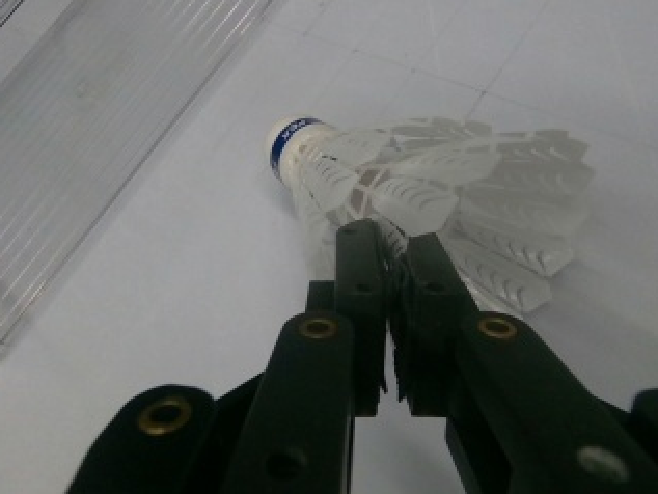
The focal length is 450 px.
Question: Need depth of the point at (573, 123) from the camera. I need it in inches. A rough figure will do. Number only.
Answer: 6

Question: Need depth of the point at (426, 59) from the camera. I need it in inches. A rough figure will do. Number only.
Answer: 7

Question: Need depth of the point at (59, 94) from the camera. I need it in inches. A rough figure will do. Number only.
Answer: 10

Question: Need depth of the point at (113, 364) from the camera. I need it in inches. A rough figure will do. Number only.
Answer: 7

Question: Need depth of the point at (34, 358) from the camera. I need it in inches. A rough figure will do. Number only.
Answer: 8

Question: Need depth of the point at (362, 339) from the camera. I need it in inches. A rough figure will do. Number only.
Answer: 3

